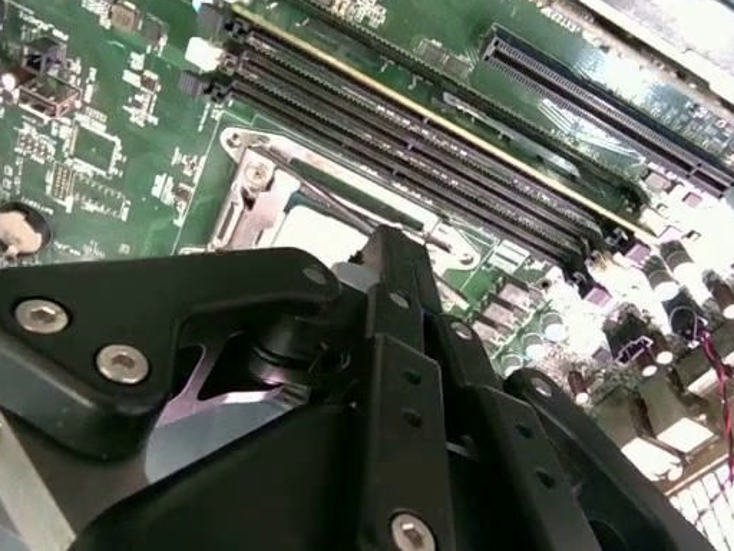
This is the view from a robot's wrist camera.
depth check: point (620, 379) vs the cpu @ (326, 224), which is farther
Answer:
Point (620, 379)
Is the distance from the camera to point (534, 335) greater than the distance to point (227, 330)?
Answer:
Yes
Need depth of point (482, 508) from the camera.
Answer:
84 millimetres
Estimate the camera's range to point (452, 432).
Answer:
105 millimetres
From the camera, how far is point (642, 266)?
Answer:
211 millimetres
